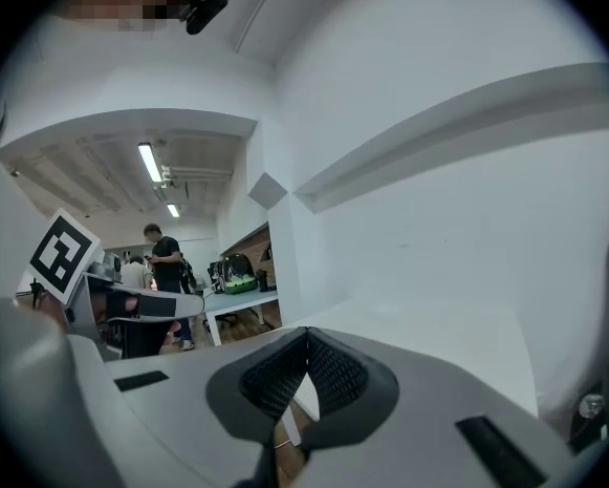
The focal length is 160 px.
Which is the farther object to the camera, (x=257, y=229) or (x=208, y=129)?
(x=257, y=229)

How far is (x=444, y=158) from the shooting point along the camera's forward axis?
17.27 inches

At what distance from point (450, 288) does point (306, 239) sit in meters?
0.824

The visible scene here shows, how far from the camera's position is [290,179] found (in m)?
1.030

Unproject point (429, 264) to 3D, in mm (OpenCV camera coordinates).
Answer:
(505, 84, 534)

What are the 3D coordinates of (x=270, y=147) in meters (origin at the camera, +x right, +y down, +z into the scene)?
(-0.235, -0.664, 0.990)

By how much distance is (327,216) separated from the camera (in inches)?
39.65

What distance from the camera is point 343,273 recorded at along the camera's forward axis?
0.929 metres

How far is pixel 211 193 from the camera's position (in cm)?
389.5

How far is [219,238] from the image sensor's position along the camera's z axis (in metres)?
4.771

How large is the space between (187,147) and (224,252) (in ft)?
9.345

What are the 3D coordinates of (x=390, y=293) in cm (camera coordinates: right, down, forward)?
(41.3, 23.8, 68.2)

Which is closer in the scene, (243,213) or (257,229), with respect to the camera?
(257,229)

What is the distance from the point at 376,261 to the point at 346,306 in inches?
10.96

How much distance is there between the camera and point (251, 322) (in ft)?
7.739

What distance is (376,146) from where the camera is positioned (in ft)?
1.904

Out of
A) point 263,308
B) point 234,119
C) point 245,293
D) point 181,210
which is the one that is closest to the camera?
point 234,119

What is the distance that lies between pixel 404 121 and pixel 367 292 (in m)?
0.792

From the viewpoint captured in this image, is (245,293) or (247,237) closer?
(245,293)

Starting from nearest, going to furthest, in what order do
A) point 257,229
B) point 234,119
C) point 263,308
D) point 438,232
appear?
point 438,232, point 234,119, point 257,229, point 263,308

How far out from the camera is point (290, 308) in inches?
44.23

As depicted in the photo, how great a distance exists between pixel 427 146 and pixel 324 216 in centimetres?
69.1

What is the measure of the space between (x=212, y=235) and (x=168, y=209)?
1722 millimetres
